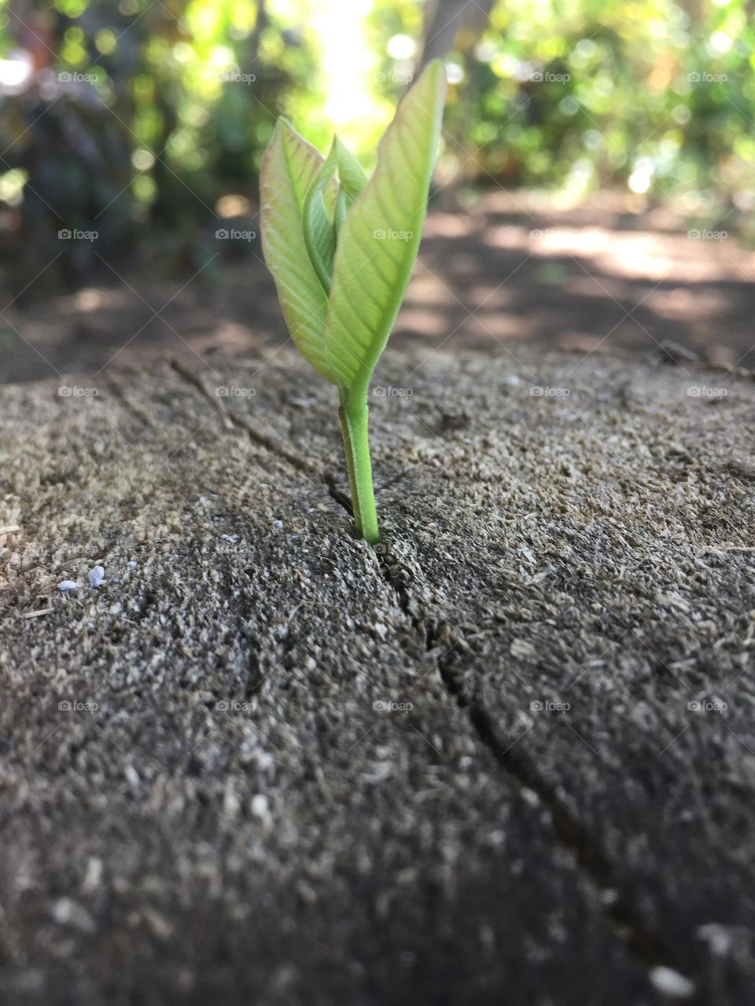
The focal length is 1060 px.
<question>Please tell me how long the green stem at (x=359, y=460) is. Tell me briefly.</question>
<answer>It measures roughly 22 millimetres.</answer>
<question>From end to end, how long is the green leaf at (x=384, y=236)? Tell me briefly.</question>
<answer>I make the green leaf at (x=384, y=236) about 41 millimetres.</answer>
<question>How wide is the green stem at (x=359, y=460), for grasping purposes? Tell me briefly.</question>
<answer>About 3 millimetres across.</answer>
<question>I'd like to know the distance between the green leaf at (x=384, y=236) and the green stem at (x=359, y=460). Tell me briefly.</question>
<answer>Looks like 34 millimetres.</answer>
